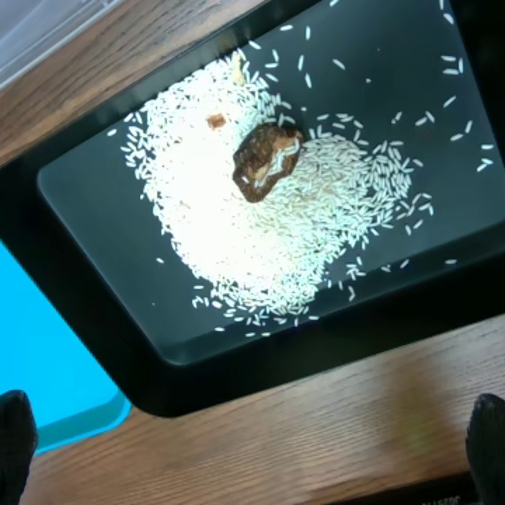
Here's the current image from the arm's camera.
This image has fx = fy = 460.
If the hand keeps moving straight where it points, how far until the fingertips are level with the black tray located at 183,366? The black tray located at 183,366: 19.1 cm.
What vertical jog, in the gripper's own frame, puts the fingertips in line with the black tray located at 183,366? The gripper should go 14.0 cm down.
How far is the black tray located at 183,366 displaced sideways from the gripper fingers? From here, 4.8 cm left.
